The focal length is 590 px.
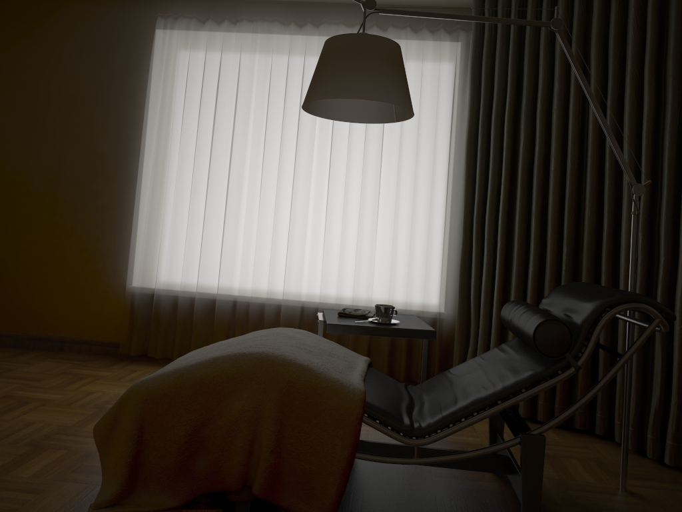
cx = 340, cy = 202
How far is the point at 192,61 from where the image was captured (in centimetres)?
393

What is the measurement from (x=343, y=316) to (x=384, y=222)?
1.02 m

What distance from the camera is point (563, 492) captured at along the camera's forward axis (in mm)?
2246

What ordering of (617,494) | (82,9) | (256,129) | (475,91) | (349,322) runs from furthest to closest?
(82,9), (256,129), (475,91), (349,322), (617,494)

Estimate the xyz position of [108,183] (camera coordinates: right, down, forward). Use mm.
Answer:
(-1583, -136, 4013)

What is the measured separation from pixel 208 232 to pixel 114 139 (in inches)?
37.4

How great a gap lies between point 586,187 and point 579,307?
1.27m

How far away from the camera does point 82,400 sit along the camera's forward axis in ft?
9.65

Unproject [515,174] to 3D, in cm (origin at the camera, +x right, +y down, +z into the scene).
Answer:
(101, -17, 340)

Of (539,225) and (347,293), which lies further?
(347,293)

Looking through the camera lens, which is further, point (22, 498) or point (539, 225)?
point (539, 225)

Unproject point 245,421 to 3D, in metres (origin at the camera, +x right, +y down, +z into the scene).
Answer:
(-0.30, 0.69, 1.87)

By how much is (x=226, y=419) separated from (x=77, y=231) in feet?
8.54

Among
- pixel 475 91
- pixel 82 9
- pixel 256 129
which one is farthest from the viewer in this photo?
pixel 82 9

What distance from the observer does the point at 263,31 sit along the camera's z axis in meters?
3.87

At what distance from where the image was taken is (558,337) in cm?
186

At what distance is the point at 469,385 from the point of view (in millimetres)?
2079

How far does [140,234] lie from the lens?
3.89 meters

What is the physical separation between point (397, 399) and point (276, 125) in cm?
221

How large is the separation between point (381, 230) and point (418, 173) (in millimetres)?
436

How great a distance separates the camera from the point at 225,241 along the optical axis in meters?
3.80

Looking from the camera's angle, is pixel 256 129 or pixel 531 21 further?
pixel 256 129

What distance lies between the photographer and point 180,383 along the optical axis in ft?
6.33
